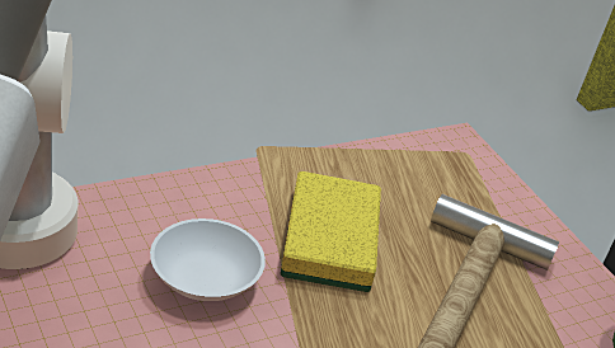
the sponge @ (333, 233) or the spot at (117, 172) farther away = the spot at (117, 172)
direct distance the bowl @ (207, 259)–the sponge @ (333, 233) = 10.4 cm
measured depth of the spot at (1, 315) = 68.9 cm
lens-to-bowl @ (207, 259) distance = 76.2 cm
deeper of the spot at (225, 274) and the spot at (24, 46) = the spot at (225, 274)
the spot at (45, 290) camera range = 71.5 cm
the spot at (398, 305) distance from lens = 76.0 cm
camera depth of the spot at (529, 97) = 273.3 cm
